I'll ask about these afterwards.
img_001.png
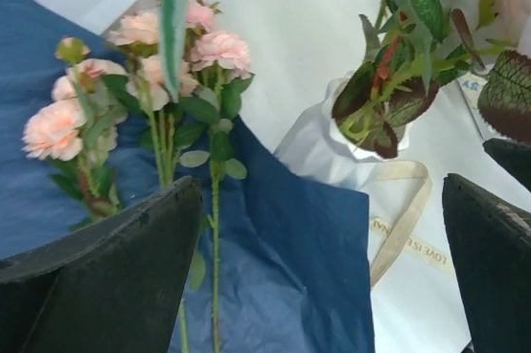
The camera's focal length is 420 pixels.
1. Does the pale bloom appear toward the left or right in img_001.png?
left
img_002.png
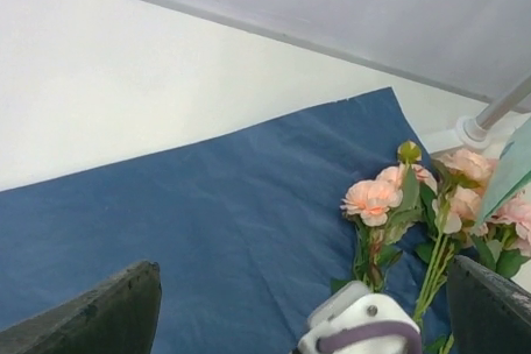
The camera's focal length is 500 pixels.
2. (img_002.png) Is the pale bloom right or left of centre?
right
